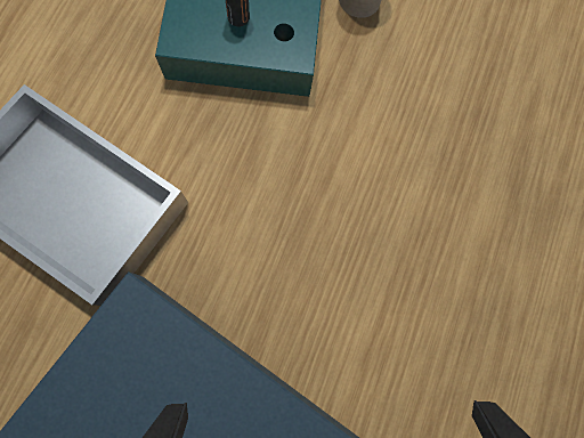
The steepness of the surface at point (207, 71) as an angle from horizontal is 90°.
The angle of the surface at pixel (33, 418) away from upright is 90°.
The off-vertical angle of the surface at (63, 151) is 90°.
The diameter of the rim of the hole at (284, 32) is 0.011 m.
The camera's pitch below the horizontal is 77°.
